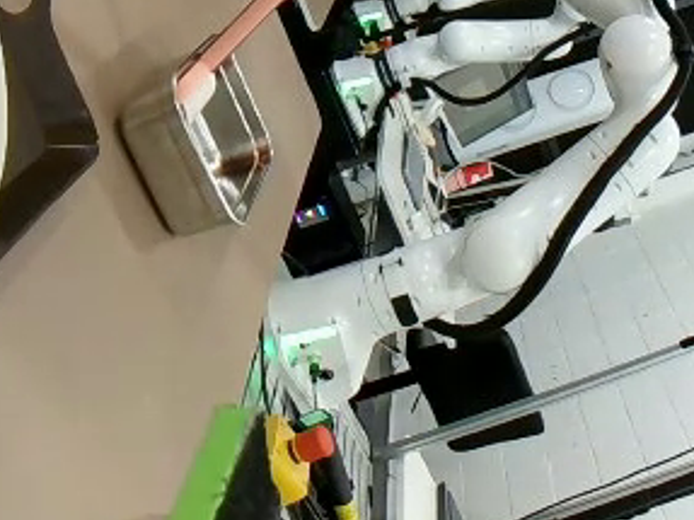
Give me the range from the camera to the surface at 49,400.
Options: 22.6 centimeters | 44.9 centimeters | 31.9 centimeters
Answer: 44.9 centimeters
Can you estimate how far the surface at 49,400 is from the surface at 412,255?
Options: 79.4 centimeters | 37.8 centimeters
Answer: 79.4 centimeters
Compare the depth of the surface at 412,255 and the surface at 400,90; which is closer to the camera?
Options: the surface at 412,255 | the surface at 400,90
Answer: the surface at 412,255
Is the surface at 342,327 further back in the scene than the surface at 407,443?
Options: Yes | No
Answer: No
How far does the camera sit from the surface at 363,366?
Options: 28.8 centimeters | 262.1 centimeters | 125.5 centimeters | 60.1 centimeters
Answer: 125.5 centimeters
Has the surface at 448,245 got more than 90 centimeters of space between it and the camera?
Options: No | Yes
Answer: Yes
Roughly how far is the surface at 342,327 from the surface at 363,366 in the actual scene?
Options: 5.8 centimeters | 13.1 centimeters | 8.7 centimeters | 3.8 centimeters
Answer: 8.7 centimeters
